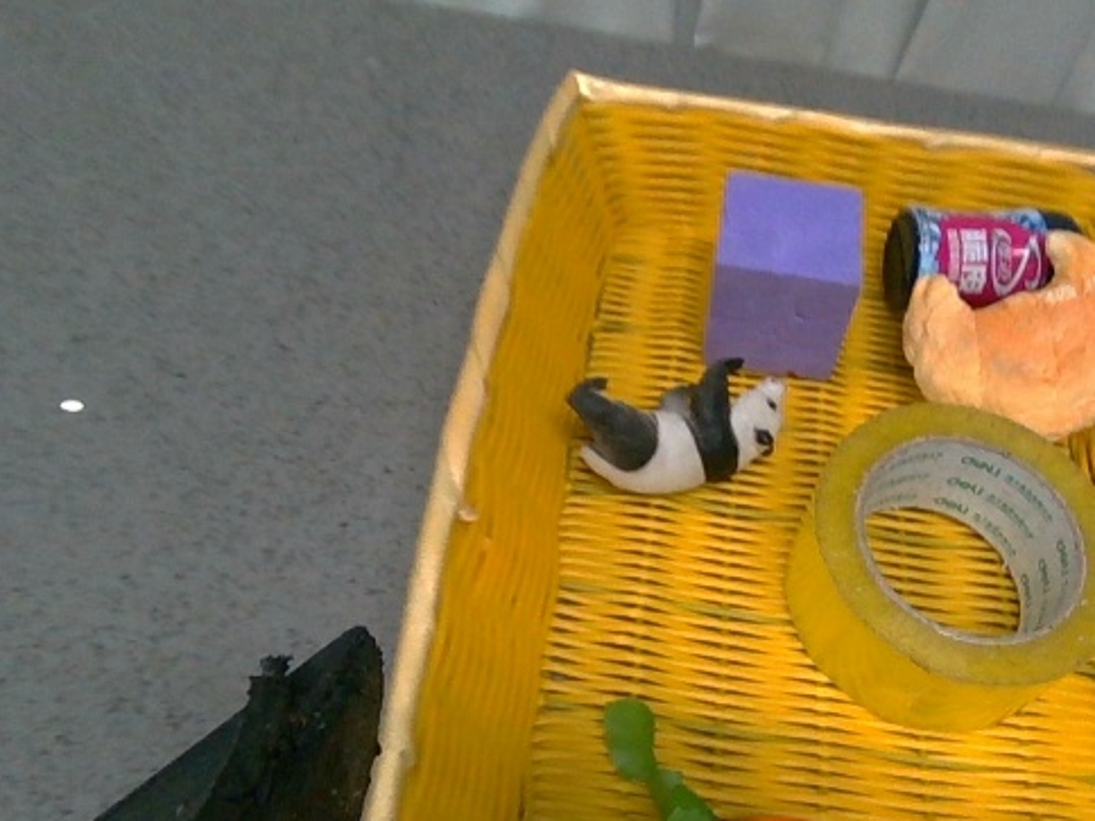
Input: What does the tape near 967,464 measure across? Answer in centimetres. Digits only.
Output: 11.8
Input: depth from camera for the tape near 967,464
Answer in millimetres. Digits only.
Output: 335
